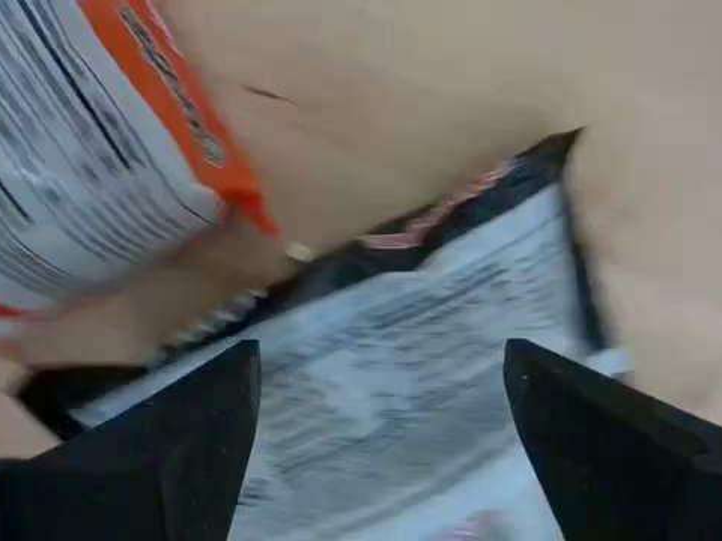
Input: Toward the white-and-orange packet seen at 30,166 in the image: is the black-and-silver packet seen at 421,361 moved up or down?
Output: up
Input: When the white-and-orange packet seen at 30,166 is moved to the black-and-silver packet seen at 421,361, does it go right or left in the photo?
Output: right
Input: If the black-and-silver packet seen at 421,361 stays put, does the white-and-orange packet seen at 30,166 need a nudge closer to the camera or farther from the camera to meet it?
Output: farther
